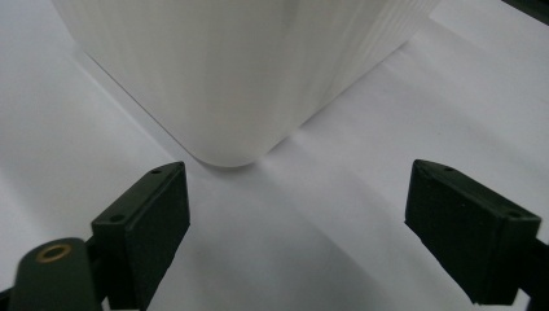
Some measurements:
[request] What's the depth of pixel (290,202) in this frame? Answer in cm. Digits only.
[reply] 12.5
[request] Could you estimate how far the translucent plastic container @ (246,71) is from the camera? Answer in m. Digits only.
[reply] 0.076
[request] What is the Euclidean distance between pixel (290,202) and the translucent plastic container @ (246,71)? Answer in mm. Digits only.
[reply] 67
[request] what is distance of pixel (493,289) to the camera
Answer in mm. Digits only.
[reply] 66
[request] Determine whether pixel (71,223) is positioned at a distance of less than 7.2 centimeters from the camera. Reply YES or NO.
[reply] NO
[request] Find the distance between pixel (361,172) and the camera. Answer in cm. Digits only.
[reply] 14.3
